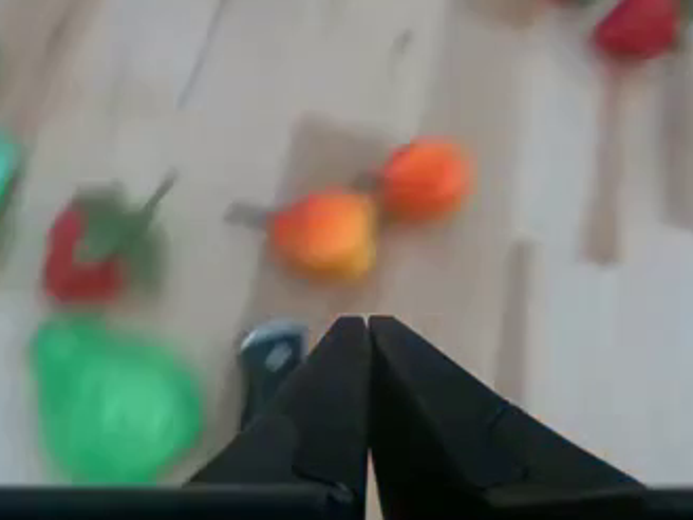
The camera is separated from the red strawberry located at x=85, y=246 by 19.9 cm.
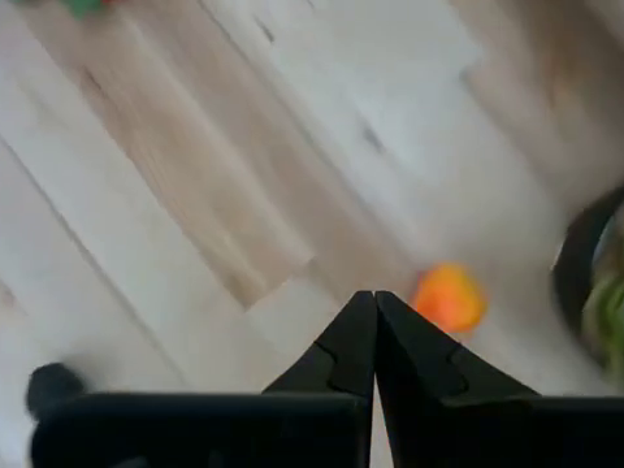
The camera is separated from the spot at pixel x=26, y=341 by 21.9 cm.
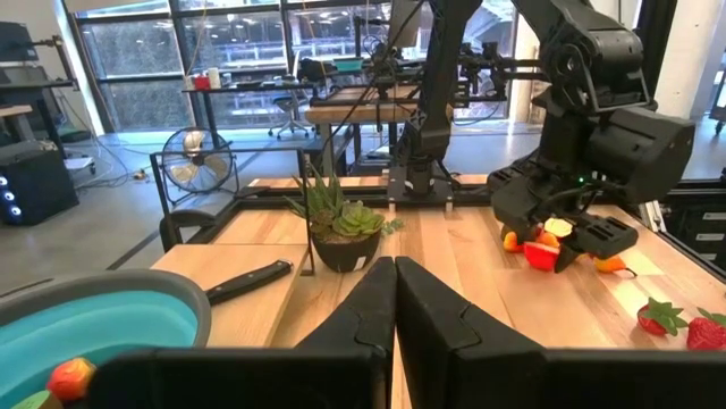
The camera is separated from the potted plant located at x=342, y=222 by 50.7 cm.
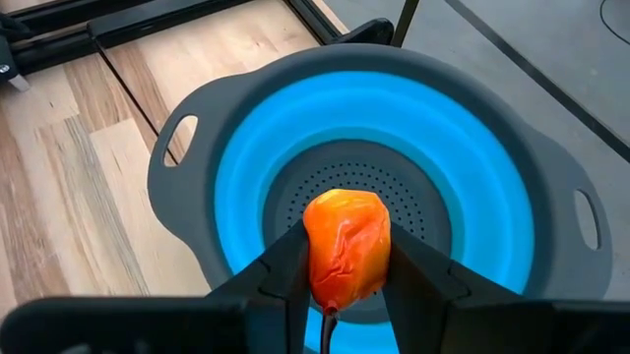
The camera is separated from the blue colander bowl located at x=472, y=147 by 21.7 cm.
